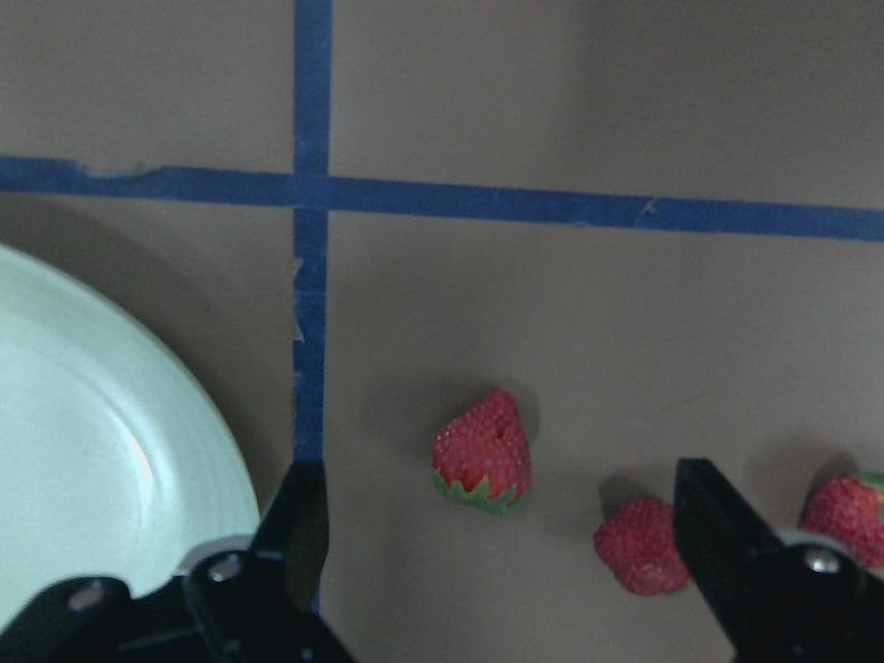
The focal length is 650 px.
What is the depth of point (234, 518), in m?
0.20
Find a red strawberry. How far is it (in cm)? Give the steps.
Location: (479, 452)
Edges: (481, 401), (481, 507)
Span in the image = 507 - 401 = 106 px
Real span ≈ 3.2 cm
Depth = focal length * real span / span in the image = 650 * 3.2 / 106 = 19.6 cm
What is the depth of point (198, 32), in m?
0.17
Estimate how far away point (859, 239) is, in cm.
20.2
